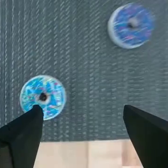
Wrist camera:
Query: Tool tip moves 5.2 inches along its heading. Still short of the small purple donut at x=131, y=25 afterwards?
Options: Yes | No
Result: No
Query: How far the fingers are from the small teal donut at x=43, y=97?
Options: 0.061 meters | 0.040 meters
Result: 0.061 meters
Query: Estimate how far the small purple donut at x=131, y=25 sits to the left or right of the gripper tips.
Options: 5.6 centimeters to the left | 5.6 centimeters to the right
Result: 5.6 centimeters to the right
